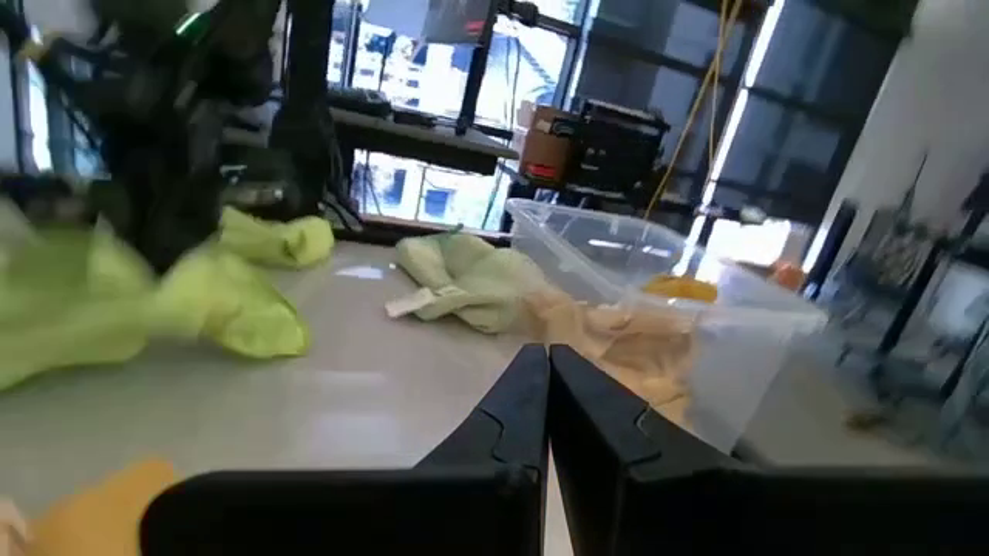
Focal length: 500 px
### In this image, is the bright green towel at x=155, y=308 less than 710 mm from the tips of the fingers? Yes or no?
yes

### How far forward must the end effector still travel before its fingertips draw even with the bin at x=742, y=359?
236 mm

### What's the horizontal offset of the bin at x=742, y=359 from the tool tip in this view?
168 mm to the right

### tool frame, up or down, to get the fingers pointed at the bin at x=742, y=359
down

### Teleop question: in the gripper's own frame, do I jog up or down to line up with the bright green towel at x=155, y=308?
down

